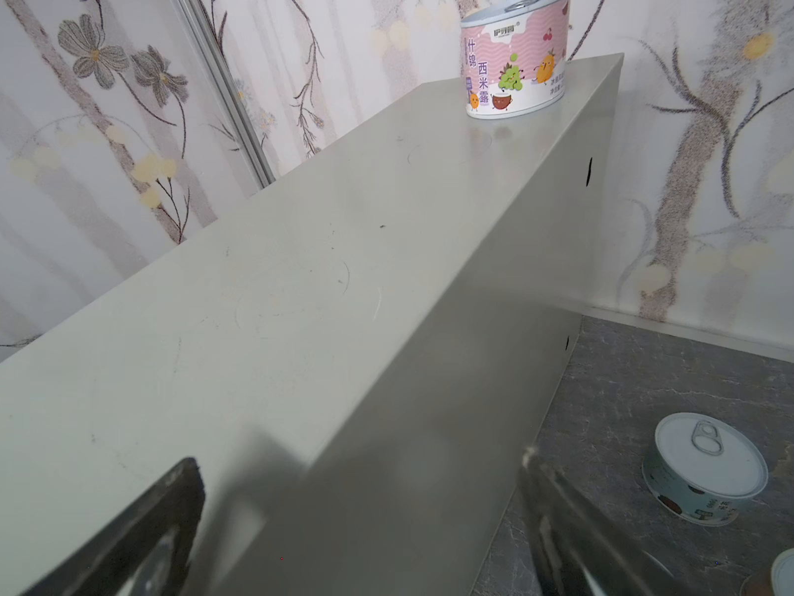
Is the pale-blue can at [706, 470] left or right of the robot hand?
A: right B: left
-> A: right
How would the gripper need to translate, in its own coordinates, for its tips to touch the pink can at [515, 62]?
A: left: 0.113 metres; down: 0.113 metres; forward: 0.217 metres B: right: 0.113 metres; down: 0.113 metres; forward: 0.217 metres C: left: 0.113 metres; up: 0.113 metres; forward: 0.217 metres D: right: 0.113 metres; up: 0.113 metres; forward: 0.217 metres
-> D: right: 0.113 metres; up: 0.113 metres; forward: 0.217 metres
how much further forward from the gripper tips to the pale-blue can at [706, 470]
A: 0.136 metres B: 0.289 metres C: 0.030 metres D: 0.064 metres
-> A: 0.136 metres
